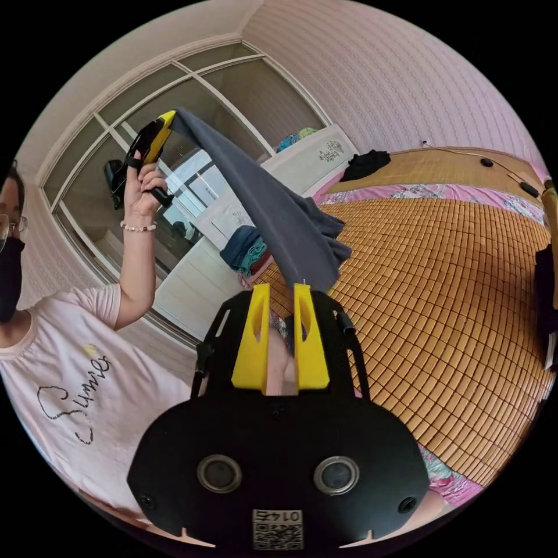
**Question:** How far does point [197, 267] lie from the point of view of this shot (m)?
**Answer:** That's 1.388 metres.

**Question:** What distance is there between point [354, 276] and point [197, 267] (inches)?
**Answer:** Estimated: 52.3 inches.

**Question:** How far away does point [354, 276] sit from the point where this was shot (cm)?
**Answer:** Estimated at 56.1 centimetres.

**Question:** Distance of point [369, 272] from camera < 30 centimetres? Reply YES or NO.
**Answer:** NO

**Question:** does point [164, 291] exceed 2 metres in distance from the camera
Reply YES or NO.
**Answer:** NO

